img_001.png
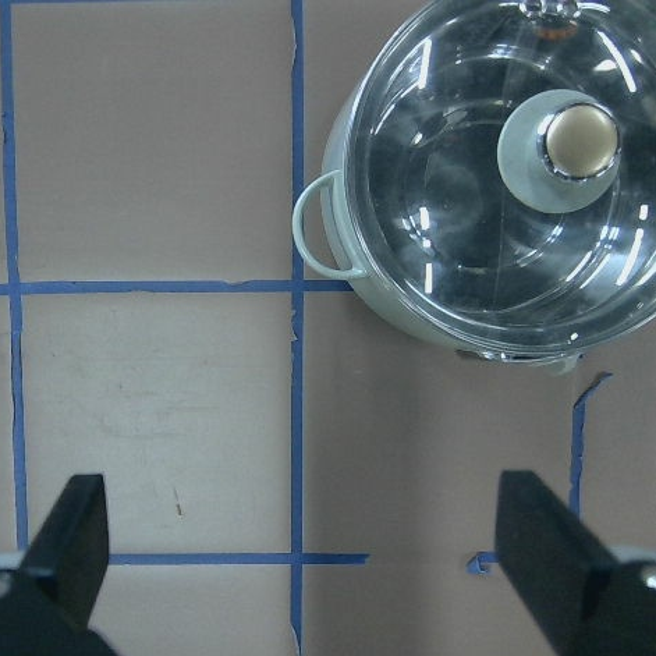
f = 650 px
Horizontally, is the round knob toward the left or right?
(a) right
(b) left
a

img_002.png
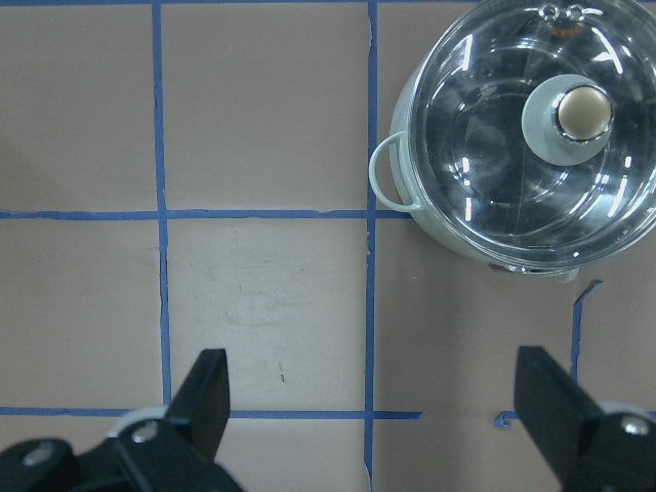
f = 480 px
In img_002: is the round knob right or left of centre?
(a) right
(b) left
a

